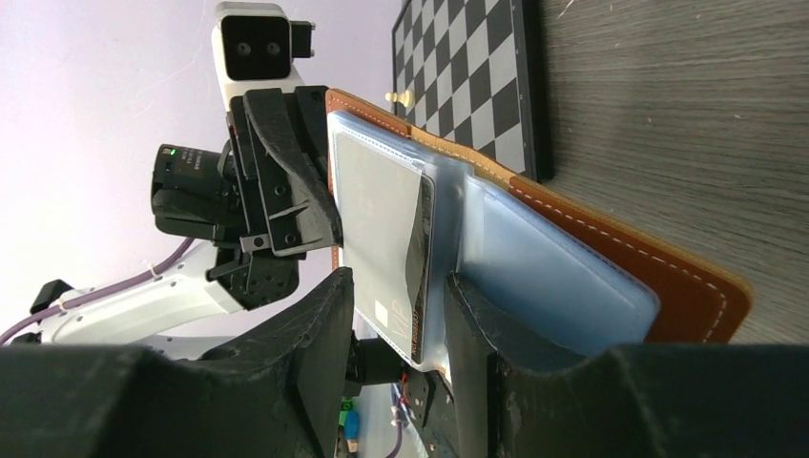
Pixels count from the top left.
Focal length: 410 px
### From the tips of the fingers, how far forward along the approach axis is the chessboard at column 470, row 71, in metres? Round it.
0.26 m.

